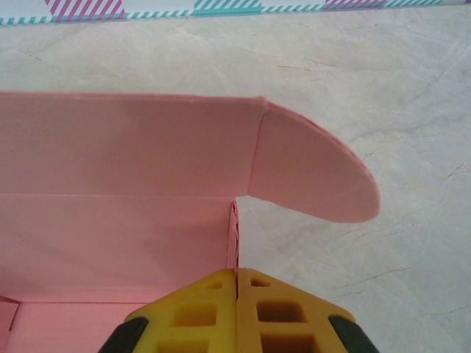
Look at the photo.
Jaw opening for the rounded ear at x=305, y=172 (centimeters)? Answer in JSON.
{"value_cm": 4.3}

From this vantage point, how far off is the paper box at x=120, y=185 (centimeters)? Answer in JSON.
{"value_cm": 10.6}

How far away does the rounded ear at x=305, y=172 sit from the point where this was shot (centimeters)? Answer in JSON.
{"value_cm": 9.7}

